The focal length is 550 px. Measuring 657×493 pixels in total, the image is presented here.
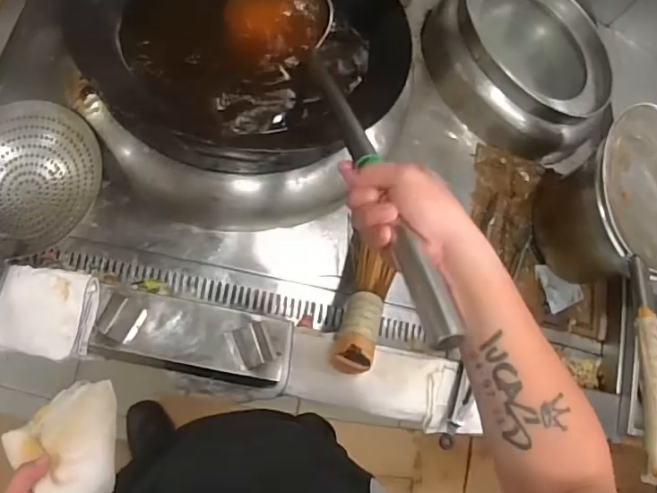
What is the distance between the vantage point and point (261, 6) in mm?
693

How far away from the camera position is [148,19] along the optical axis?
663 mm

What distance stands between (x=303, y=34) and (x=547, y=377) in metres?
0.515

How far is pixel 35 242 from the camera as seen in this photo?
2.169 feet

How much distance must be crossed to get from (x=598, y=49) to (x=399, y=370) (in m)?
0.714

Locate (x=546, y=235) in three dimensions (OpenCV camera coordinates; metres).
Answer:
(0.382, -0.027, 0.908)

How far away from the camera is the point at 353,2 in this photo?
0.743 m

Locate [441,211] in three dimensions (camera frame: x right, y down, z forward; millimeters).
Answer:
(93, -29, 446)

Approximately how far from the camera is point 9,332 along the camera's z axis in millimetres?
592

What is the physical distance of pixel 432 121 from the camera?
0.903 meters

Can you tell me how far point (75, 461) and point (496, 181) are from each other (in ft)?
2.552

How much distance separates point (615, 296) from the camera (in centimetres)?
92.5

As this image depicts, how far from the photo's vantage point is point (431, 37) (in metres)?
0.930

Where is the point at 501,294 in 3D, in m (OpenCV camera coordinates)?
(0.140, 0.035, 0.427)

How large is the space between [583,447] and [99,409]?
472 mm

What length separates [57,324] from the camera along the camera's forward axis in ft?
1.986
